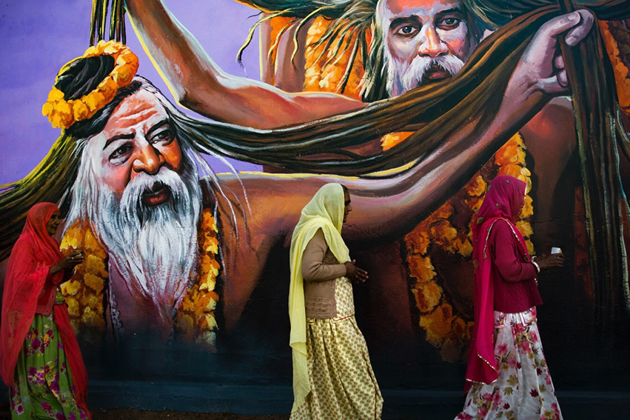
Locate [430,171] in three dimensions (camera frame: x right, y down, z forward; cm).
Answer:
(85, -28, 384)

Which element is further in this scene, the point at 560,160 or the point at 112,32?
the point at 112,32

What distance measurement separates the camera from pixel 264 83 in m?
4.19

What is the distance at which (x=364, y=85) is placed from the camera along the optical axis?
401 centimetres

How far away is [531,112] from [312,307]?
2.10m

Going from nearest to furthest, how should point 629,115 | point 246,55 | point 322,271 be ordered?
point 322,271, point 629,115, point 246,55

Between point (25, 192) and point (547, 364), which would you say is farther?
point (25, 192)

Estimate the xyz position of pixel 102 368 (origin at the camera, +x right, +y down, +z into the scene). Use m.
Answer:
(-1.73, 1.29, 4.30)

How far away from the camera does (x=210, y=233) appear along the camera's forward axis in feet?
13.7

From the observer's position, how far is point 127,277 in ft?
14.1

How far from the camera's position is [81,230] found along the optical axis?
4.42 metres

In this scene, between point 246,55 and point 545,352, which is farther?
point 246,55

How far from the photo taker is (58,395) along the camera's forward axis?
3.66 metres

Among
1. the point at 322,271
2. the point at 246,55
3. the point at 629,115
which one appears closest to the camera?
the point at 322,271

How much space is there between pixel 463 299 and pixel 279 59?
7.62 feet

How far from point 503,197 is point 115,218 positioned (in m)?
3.04

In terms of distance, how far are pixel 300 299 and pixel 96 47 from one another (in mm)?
2989

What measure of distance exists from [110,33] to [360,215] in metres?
2.69

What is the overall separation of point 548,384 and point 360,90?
240 centimetres

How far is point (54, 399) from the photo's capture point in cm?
369

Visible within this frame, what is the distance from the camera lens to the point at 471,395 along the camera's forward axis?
10.4 ft

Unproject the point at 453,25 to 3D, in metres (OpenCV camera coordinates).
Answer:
(1.04, -1.38, 3.91)

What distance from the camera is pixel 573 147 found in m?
3.63
